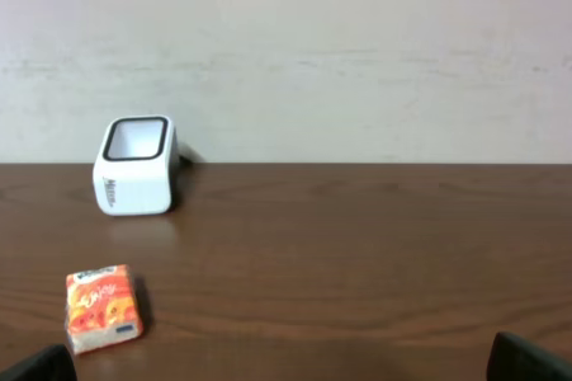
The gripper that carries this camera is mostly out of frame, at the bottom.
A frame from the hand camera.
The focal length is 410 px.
### How far forward of the tool tip is the orange Kleenex pack, along the tool axis? Round it.
0.18 m

### Lateral shift needed to align the end effector with the orange Kleenex pack? Round it.
left 0.13 m

